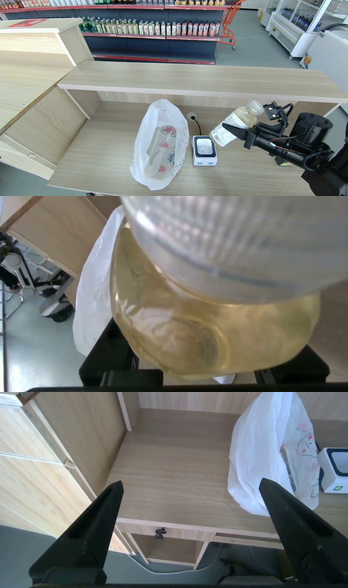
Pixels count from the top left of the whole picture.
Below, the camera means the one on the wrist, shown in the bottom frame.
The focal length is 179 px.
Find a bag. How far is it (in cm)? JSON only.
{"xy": [272, 451], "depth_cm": 34.9}
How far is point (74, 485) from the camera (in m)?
0.44
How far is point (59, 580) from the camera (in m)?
0.06
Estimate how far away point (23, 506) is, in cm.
66.7
